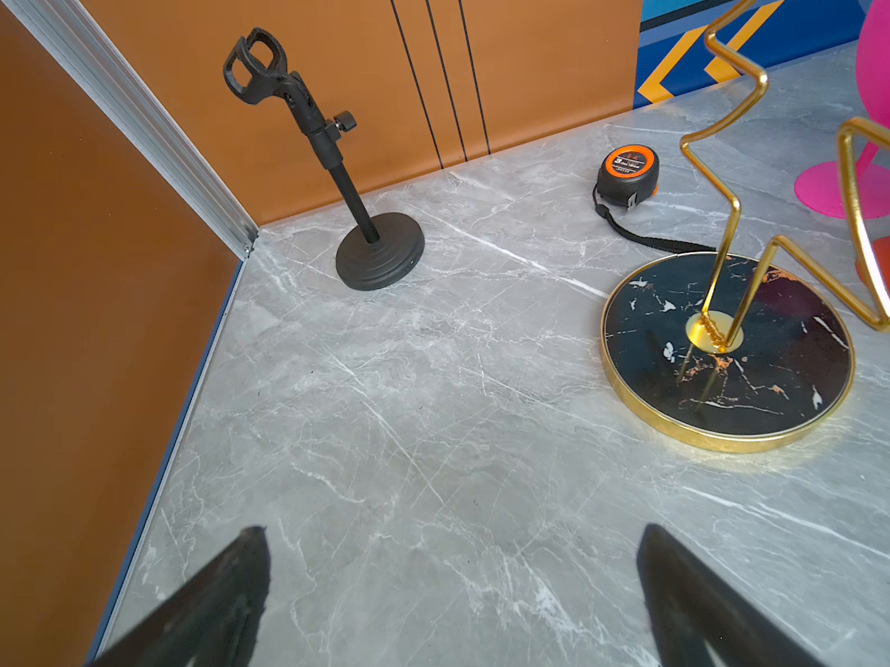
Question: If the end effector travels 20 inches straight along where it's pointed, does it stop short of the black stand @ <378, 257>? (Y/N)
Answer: N

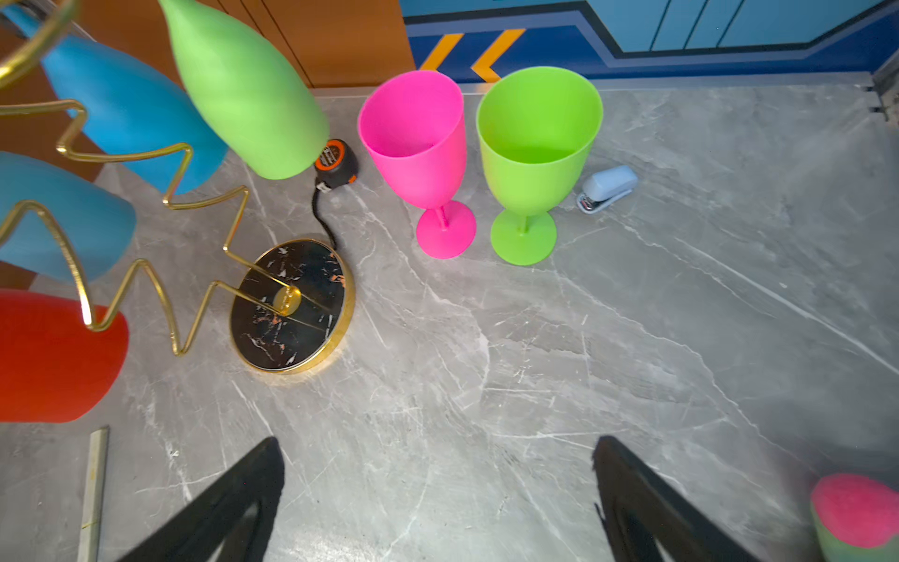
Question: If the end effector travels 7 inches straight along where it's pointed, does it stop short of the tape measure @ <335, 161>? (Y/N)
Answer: Y

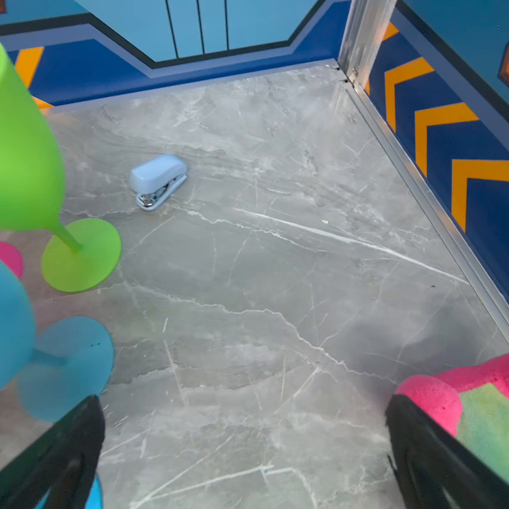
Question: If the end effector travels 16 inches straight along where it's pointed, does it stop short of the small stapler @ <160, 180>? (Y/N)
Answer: N

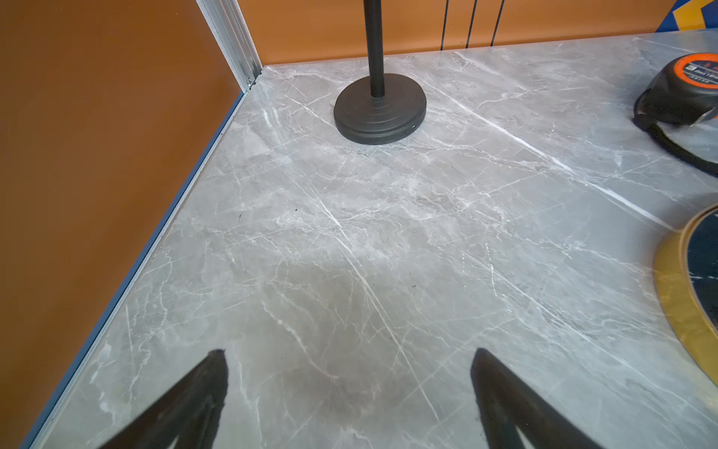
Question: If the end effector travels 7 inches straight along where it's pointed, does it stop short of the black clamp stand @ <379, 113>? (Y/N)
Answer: Y

